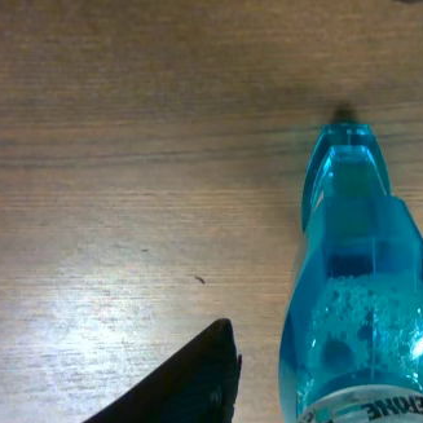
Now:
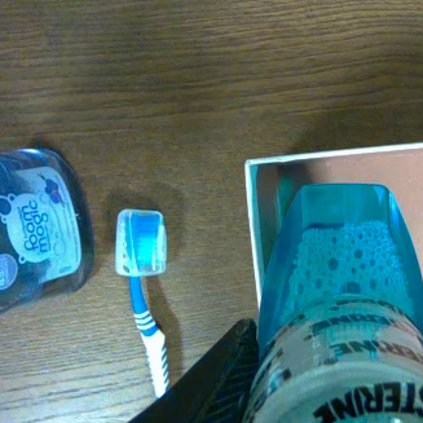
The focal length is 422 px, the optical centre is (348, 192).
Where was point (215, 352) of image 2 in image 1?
on the gripper
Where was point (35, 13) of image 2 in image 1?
out of view
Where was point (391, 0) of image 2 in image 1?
out of view
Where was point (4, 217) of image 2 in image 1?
out of view
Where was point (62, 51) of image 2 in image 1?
out of view
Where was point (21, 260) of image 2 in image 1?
out of view
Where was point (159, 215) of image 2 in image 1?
out of view
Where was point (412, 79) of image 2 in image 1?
out of view
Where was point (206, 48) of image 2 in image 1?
out of view
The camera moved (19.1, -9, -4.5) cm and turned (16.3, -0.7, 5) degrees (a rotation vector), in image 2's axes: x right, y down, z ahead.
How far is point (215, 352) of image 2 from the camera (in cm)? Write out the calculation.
Same point in image 1: it moves with the camera, so can't triangulate
Depth by eye ≈ 7.5 cm
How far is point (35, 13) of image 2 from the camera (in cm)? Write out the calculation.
Same point in image 1: out of view, so can't triangulate
Depth by eye ≈ 23.6 cm
